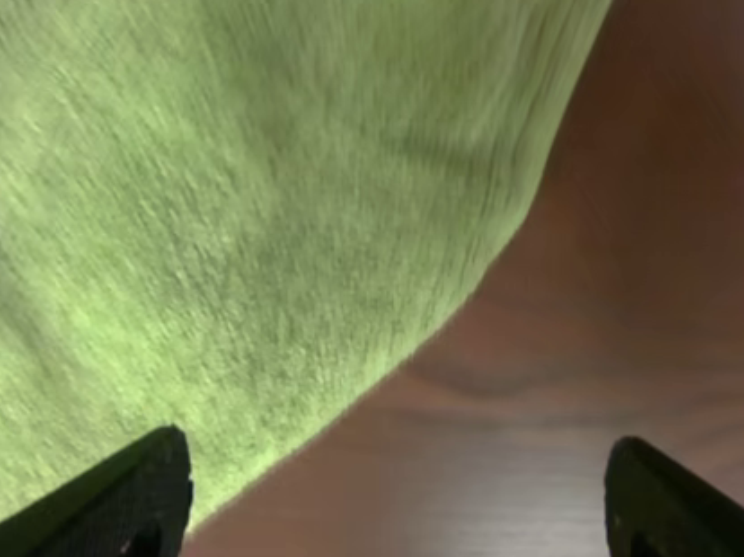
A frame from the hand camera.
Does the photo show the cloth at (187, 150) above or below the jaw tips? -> above
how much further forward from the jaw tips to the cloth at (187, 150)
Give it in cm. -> 8.4
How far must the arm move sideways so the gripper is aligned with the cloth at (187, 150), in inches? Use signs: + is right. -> -2.2
